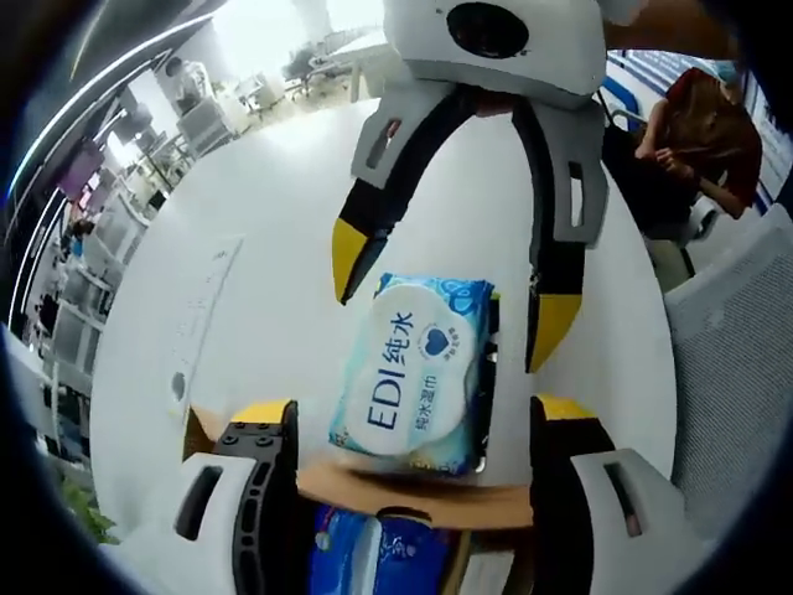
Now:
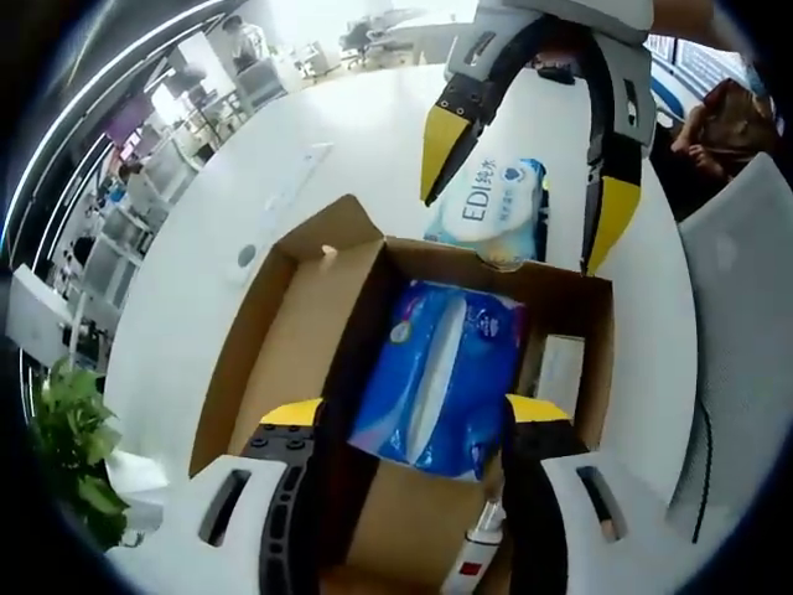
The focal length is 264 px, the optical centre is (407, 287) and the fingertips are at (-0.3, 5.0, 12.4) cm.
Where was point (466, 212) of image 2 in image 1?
[372, 414]
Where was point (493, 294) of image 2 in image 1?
[412, 512]
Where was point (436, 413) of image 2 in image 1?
out of view
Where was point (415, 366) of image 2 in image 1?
[341, 575]
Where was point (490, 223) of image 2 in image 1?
[403, 434]
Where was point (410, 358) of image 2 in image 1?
[335, 570]
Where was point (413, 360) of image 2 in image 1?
[338, 571]
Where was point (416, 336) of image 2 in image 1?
[337, 551]
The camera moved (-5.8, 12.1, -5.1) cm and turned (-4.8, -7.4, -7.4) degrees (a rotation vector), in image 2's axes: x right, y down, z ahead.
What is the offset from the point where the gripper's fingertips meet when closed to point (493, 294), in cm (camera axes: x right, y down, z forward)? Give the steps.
Same point in image 1: (412, 512)
Lens distortion: too large to triangulate
Depth by eye ≈ 17.4 cm
Right of the camera ≈ 5.9 cm
Down from the camera ≈ 0.5 cm
From the fingertips = (right, down, depth) − fingertips = (5.9, 0.5, 17.4) − (-0.3, 5.0, 12.4) = (6.2, -4.5, 5.0) cm
Between the fingers? no
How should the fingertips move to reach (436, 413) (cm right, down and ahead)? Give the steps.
Same point in image 1: out of view, so can't triangulate
Depth by eye ≈ 14.5 cm
Right of the camera ≈ 1.7 cm
Down from the camera ≈ 7.6 cm
From the fingertips = (right, down, depth) − fingertips = (1.7, 7.6, 14.5) − (-0.3, 5.0, 12.4) = (2.0, 2.6, 2.1) cm
Between the fingers? no
